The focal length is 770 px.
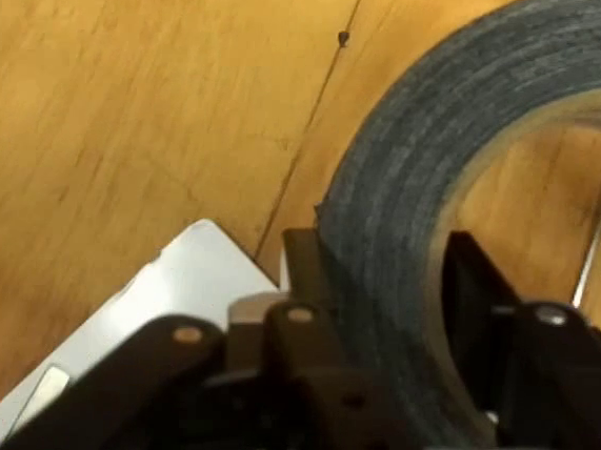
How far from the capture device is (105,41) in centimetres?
29.9

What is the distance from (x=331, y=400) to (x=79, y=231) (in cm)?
21.9

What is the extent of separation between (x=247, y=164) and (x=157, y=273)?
5.5cm

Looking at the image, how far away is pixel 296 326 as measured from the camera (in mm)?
125

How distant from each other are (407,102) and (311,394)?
72 millimetres

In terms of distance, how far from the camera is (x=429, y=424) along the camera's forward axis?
0.483ft

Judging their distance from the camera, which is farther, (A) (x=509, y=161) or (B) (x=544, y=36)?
(A) (x=509, y=161)

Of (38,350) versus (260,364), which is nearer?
(260,364)

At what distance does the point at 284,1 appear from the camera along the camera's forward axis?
0.999 ft

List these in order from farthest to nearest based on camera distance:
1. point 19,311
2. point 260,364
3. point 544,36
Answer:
point 19,311 > point 544,36 > point 260,364

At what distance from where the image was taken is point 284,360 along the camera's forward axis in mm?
114

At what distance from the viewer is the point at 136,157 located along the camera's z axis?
29.9 cm

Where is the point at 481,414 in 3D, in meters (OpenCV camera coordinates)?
(0.033, 0.035, 0.146)

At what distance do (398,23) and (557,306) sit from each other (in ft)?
0.65

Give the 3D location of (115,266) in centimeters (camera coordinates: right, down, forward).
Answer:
(-7.3, 1.6, 29.8)

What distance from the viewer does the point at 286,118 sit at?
304 millimetres

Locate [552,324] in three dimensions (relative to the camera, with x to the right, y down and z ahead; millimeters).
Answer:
(40, 16, 129)

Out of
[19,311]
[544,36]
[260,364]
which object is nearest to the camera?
[260,364]

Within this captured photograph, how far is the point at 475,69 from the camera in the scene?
15.1 centimetres

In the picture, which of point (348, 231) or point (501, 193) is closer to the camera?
point (348, 231)

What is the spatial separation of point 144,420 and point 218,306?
197 millimetres

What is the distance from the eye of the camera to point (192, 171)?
0.987 feet

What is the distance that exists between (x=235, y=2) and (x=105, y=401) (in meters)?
0.23
